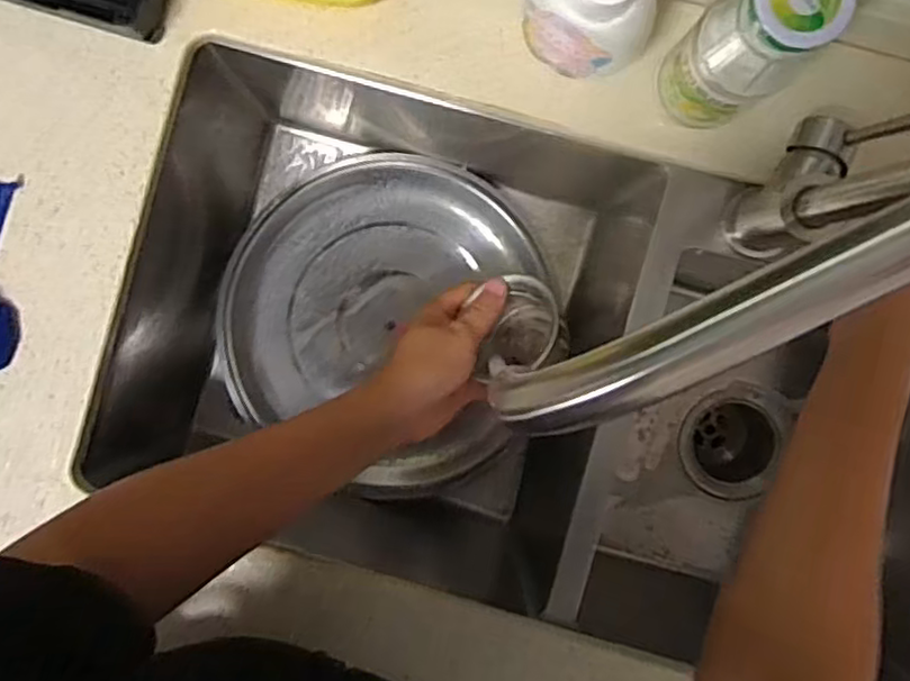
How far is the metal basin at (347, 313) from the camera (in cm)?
72.9
